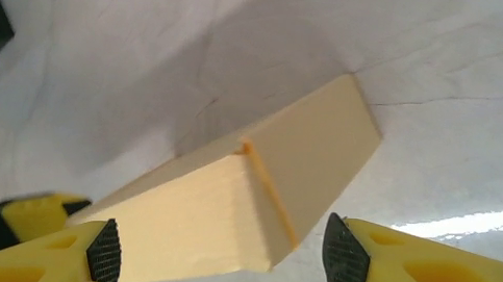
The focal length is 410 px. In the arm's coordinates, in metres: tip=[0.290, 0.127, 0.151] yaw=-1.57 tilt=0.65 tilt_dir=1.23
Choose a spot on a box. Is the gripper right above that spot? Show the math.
Box: pixel (230, 210)
Going straight down, the gripper lands at: (389, 94)
Gap right in the image ≈ -0.025 m
Gap up in the image ≈ -0.022 m
Image right, in the arm's axes = (cos(yaw), sin(yaw)) = (cos(-1.57), sin(-1.57)) = (0.001, -1.000)
Image up, in the arm's axes = (-sin(yaw), cos(yaw)) = (1.000, 0.001)
Move = gap right × image right + gap up × image up = -0.025 × (0.001, -1.000) + (-0.022) × (1.000, 0.001) = (-0.022, 0.025) m
New position = tip + move = (0.290, 0.127) + (-0.022, 0.025) = (0.268, 0.152) m
Distance to move = √((-0.022)² + 0.025²) = 0.033 m
Lined up (within 0.02 m)? 0.033 ≥ 0.02, so no
